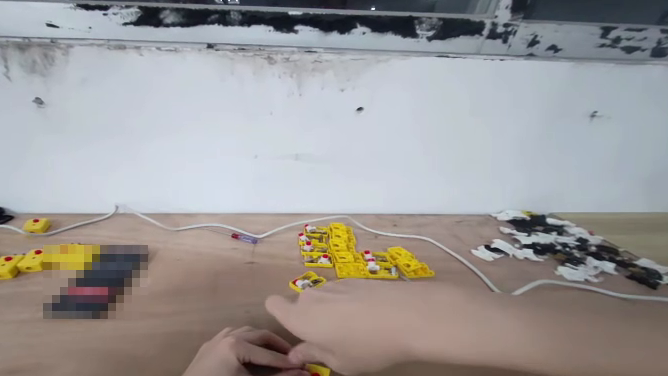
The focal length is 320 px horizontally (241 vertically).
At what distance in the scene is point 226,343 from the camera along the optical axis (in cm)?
28.9

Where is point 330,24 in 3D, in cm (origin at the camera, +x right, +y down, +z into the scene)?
(-1.1, -36.2, 55.5)

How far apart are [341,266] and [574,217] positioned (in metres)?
0.69

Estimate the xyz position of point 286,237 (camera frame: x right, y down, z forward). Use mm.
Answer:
(-92, 125, 589)

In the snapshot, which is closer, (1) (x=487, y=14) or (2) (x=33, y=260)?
(2) (x=33, y=260)

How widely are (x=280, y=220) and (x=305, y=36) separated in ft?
1.54

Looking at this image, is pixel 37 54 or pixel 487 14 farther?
pixel 487 14

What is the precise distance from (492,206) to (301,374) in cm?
69.4

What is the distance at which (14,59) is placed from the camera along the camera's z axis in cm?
43.4

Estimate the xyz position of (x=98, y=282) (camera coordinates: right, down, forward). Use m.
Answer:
(-0.335, 0.179, 0.393)

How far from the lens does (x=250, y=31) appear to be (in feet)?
1.75

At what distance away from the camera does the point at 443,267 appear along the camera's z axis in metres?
0.58

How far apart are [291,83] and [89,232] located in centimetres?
54.3

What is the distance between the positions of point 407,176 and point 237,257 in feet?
1.42

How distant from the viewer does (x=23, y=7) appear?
1.421 feet

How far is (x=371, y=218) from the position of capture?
0.72 meters

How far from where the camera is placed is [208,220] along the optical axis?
657 mm

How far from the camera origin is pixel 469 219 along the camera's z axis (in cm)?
78.7

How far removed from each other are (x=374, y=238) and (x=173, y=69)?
0.54m

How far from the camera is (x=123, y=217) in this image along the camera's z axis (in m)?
0.62
